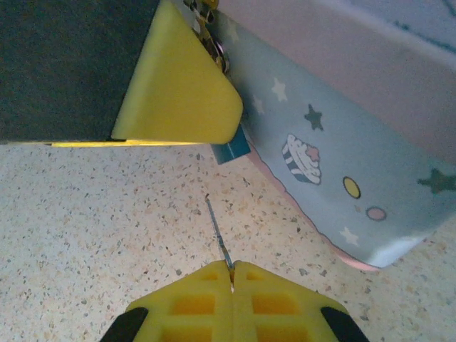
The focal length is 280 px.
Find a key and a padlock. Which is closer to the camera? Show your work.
Key: pixel (217, 229), depth ≈ 16.3 cm
Padlock: pixel (232, 148), depth ≈ 9.4 cm
Depths: 9.4 < 16.3
Answer: padlock
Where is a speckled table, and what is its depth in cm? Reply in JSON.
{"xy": [85, 213], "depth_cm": 20.8}
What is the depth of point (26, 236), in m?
0.222
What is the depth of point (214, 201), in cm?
17.2
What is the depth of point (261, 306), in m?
0.073
